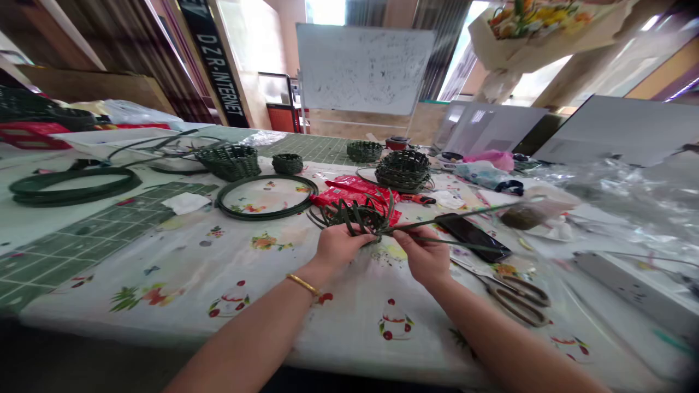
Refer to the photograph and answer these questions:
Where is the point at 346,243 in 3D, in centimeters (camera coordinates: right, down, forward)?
(-0.9, 9.2, 26.0)

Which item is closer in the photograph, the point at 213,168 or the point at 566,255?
the point at 566,255

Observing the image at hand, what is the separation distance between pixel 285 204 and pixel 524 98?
122.20 inches

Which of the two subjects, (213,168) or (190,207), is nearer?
(190,207)

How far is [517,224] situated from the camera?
45.9cm

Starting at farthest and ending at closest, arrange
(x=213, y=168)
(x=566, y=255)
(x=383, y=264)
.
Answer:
(x=213, y=168) > (x=566, y=255) > (x=383, y=264)

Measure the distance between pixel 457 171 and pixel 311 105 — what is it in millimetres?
1876

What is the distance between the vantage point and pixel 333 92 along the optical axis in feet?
5.805

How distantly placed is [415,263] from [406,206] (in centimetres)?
29.8

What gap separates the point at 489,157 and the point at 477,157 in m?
0.055

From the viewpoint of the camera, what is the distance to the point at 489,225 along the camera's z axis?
467 millimetres

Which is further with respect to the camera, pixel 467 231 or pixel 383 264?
pixel 467 231

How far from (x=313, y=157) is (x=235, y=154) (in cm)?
31.4

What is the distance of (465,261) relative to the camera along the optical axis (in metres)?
0.359

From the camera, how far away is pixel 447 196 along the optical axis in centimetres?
56.5

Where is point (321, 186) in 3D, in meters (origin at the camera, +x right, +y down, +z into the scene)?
(-0.105, -0.052, 0.585)

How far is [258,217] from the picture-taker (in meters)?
0.429

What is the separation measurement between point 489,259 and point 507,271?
0.037 metres

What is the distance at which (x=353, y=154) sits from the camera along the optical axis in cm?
75.8

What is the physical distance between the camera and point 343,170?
701 millimetres

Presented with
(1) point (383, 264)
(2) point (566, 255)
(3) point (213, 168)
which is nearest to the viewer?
(1) point (383, 264)

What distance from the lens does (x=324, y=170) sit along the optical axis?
687 mm

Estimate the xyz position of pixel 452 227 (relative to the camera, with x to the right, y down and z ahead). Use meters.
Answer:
(0.258, 0.101, 0.445)
